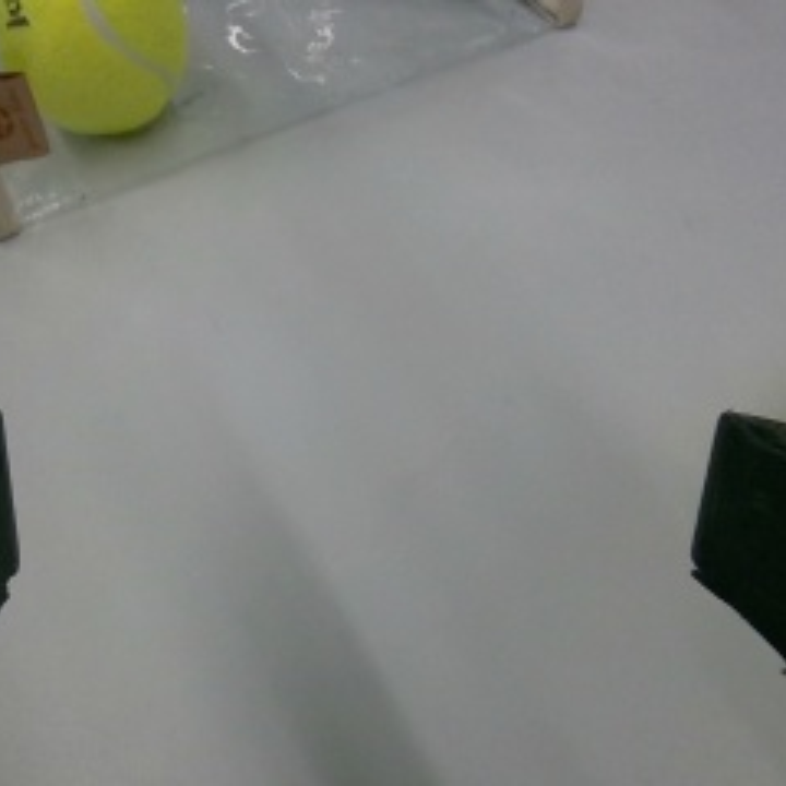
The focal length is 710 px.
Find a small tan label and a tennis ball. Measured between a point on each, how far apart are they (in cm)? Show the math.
Small tan label: pixel (1, 96), depth ≈ 21.1 cm
Tennis ball: pixel (99, 50), depth ≈ 23.1 cm
Difference in the image plane ≈ 3.3 cm
Depth difference = 23.1 − 21.1 = 2.0 cm
Distance = √(difference in the image plane² + depth difference²) = √(3.3² + 2.0²) = 3.9 cm
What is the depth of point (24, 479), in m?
0.20
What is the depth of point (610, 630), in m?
0.17
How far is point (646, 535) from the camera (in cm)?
18.0
